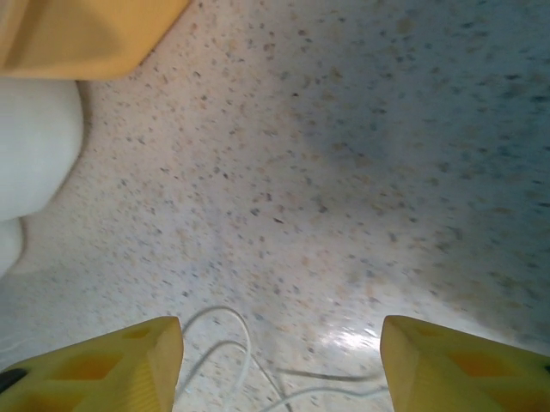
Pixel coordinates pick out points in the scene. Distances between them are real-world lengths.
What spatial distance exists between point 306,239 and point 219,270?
53 mm

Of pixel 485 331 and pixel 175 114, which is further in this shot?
pixel 175 114

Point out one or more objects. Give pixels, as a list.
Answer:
- pale wire (246,330)

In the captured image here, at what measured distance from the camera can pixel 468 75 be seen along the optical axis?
0.292ft

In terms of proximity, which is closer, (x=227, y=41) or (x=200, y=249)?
(x=227, y=41)

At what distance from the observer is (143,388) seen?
69mm

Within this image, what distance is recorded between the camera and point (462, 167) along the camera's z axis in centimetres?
9.4

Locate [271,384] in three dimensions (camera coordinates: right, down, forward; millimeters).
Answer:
(-2, 81, 153)

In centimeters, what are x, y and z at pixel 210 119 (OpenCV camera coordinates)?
(-2.8, -3.9, 14.6)

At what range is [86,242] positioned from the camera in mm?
236

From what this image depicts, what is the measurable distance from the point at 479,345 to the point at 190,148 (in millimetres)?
133

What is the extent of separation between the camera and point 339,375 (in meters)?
0.131

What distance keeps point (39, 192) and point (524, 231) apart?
0.825 feet

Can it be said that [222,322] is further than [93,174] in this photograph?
No

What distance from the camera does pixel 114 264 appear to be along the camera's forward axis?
0.716 feet

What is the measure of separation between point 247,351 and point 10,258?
0.268 meters

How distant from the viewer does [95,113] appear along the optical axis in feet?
0.651

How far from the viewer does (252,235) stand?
144 mm
